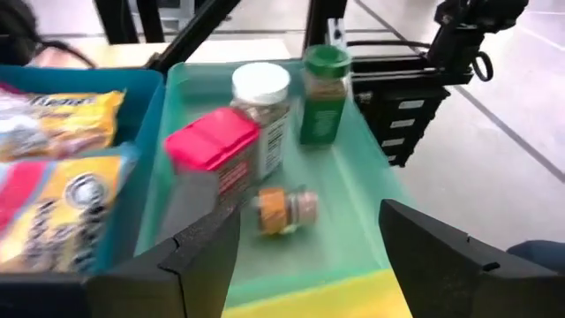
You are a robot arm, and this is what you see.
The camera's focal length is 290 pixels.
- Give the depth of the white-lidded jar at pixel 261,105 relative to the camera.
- Estimated at 23.0 centimeters.
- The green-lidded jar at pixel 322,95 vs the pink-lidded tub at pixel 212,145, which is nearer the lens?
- It looks like the pink-lidded tub is nearer.
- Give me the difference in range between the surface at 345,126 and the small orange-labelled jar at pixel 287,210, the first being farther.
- Depth difference is 7.0 centimeters.
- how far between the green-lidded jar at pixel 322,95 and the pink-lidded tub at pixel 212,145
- Looks like 12.3 centimeters.
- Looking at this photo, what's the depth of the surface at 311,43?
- That's 35.7 centimeters.
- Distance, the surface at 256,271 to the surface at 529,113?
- Estimated: 236.3 centimeters.
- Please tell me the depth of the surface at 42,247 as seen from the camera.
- It's about 15.4 centimeters away.
